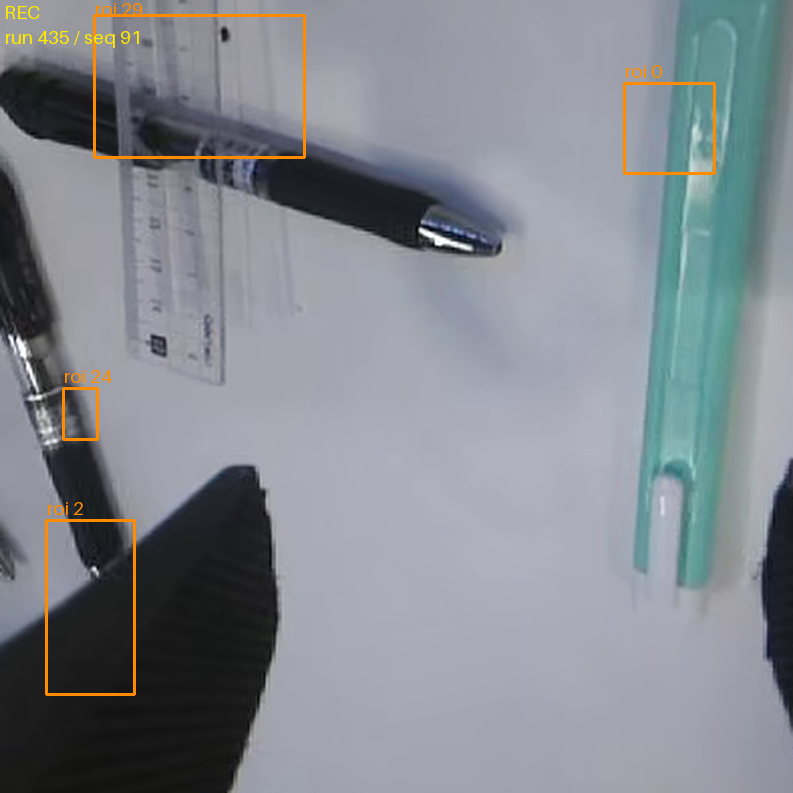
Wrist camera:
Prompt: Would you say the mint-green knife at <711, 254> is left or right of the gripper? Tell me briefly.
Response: Easy: right.

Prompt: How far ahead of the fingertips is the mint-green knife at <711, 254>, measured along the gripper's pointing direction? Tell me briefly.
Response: 5.9 cm in the pointing direction.

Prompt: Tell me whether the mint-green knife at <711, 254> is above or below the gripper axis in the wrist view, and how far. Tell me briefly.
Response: Shift 0.6 cm up to line up.

